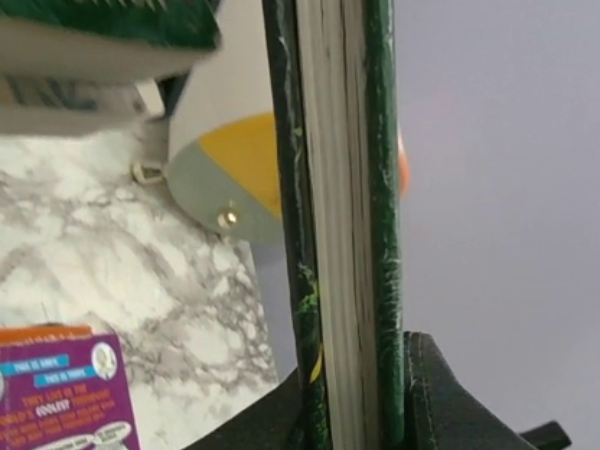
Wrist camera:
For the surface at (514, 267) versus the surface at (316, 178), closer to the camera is the surface at (316, 178).
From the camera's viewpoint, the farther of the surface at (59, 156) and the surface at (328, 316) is the surface at (59, 156).
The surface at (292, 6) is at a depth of 3.2in.
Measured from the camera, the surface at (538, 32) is 30.2in away.
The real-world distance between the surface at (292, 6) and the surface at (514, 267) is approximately 28.5in.
